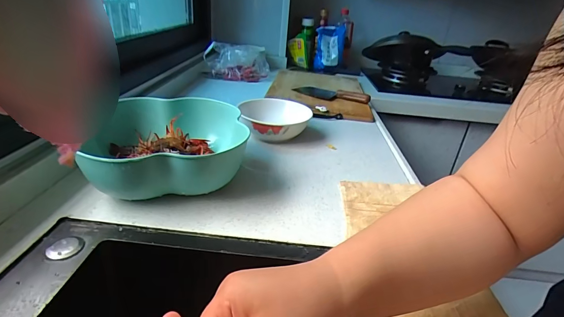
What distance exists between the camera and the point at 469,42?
57.39 inches

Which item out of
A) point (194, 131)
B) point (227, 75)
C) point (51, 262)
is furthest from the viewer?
point (227, 75)

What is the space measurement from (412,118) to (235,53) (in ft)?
2.13

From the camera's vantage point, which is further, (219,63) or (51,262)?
(219,63)

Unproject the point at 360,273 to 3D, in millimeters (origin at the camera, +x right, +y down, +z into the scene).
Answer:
(54, 78, 215)

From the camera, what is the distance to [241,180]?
0.51 metres

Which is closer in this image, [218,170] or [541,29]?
[218,170]

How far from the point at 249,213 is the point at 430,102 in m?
0.88

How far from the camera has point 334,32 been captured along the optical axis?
1.33m

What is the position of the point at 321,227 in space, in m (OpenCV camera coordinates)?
(0.055, 0.095, 0.433)

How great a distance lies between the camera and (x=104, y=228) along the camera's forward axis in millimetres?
400

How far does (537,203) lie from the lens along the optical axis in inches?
9.43

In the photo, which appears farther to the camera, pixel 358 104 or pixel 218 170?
pixel 358 104

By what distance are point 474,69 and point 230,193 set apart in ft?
4.50

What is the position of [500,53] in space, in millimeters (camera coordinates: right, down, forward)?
(953, -459, 1371)

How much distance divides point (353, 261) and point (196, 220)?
0.856 ft

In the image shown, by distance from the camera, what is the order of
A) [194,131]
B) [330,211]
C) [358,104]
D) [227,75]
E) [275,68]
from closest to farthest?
[330,211] < [194,131] < [358,104] < [227,75] < [275,68]

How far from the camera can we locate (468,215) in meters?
0.26

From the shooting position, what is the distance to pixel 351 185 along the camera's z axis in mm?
525

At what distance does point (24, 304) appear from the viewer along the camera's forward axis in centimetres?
30.2

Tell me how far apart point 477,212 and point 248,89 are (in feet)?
2.97

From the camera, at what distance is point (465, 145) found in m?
1.12

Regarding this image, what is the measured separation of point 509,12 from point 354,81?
0.85 m
